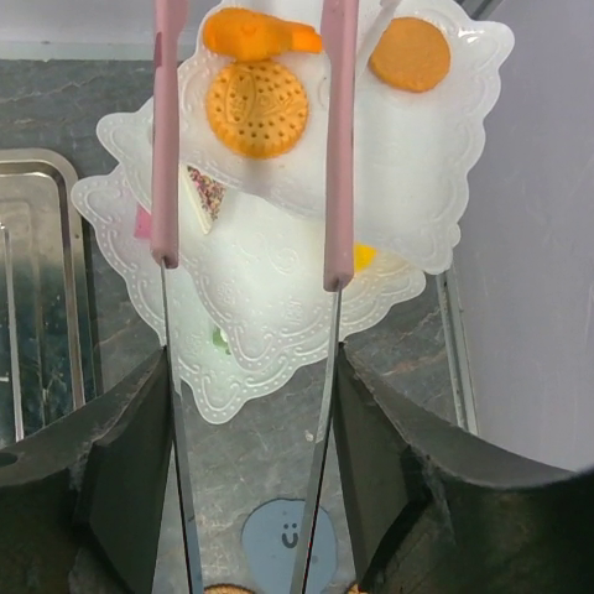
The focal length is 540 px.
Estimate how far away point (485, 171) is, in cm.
52.2
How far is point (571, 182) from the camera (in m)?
0.42
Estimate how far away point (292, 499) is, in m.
0.47
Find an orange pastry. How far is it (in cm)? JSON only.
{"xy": [410, 62], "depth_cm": 26.6}
